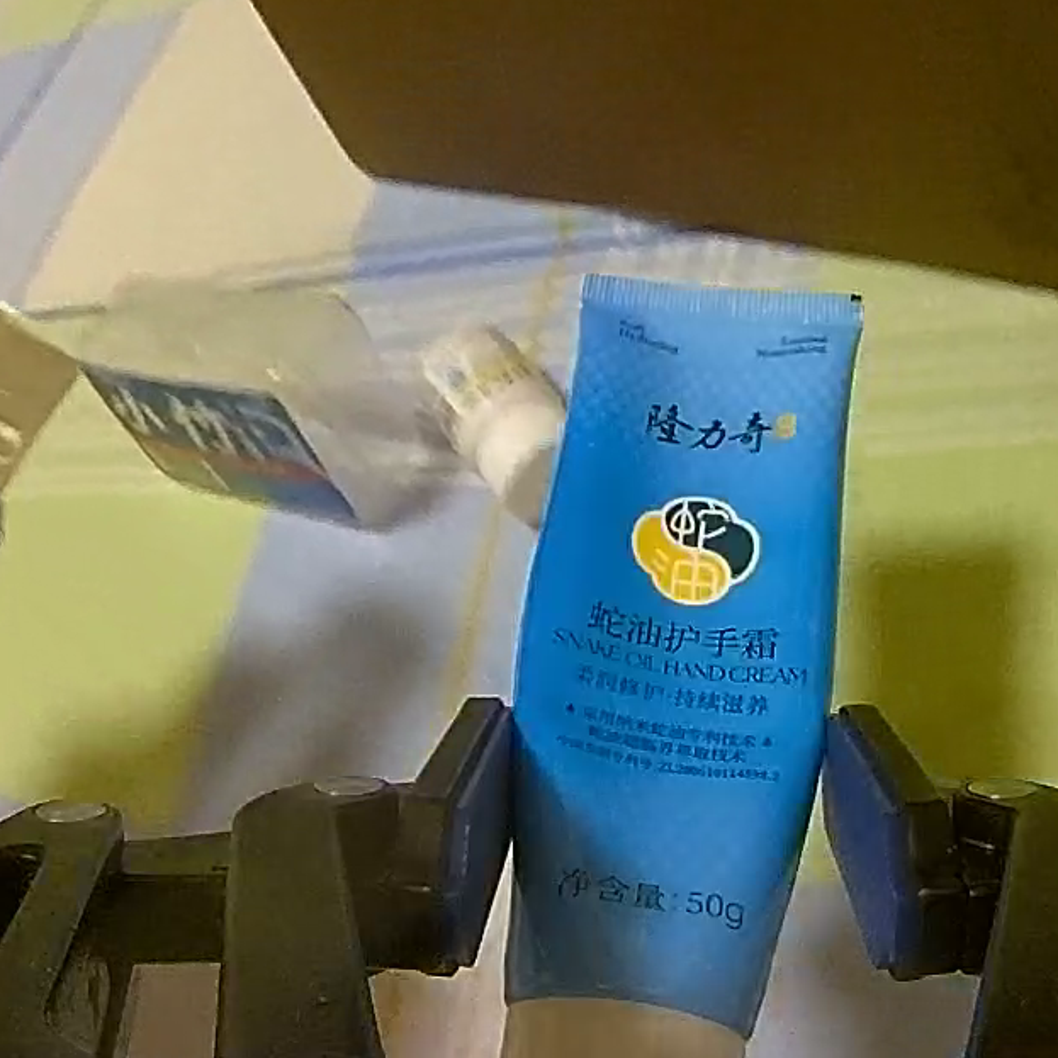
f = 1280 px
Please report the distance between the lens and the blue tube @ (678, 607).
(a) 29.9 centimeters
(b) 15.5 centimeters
(b)

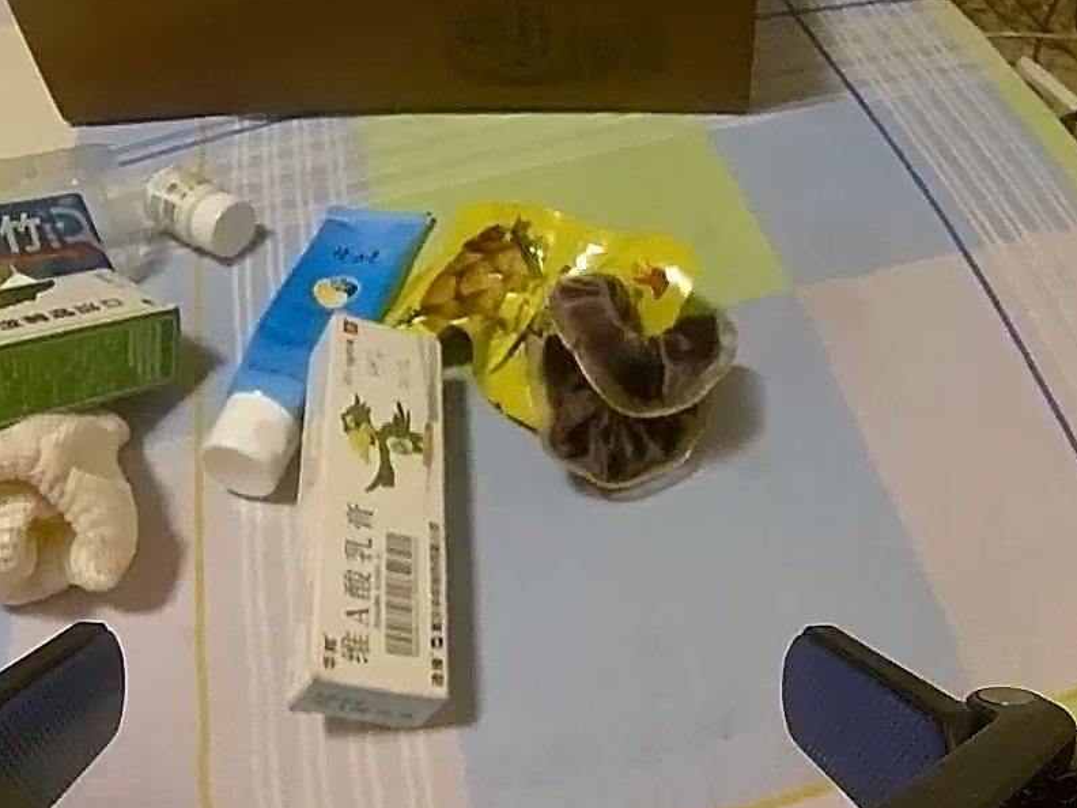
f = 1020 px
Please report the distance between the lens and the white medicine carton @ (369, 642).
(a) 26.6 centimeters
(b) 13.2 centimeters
(a)

